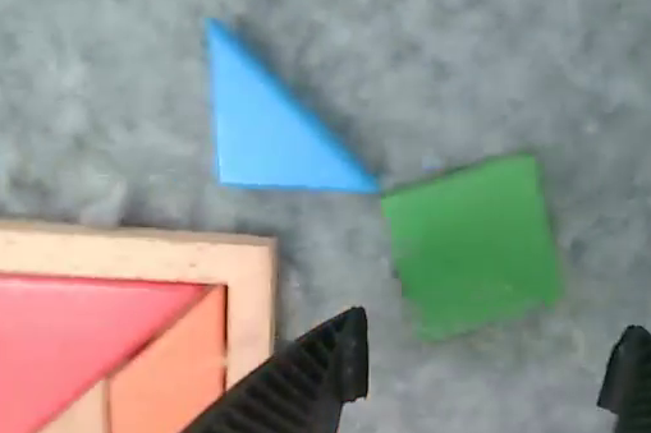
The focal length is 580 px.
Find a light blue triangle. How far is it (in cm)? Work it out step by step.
Pixel: (267, 137)
Edge pixels: (218, 179), (297, 100)
Span in the image = √((297 - 218)² + (179 - 100)²) = 112 px
Actual span ≈ 2.6 cm
Depth = focal length × actual span / span in the image = 580 × 2.6 / 112 = 13.5 cm
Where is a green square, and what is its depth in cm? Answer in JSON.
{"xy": [472, 243], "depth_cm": 14.1}
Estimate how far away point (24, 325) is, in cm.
13.6
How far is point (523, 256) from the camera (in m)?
0.142
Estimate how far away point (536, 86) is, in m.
0.140
